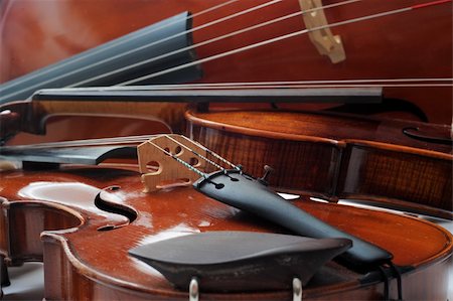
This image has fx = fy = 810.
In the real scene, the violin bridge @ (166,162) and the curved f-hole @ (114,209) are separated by 0.040 meters, point to point.
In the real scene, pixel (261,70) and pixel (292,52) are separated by 0.028 meters, point to point.
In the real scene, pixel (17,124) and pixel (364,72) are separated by 0.243 meters, point to point.
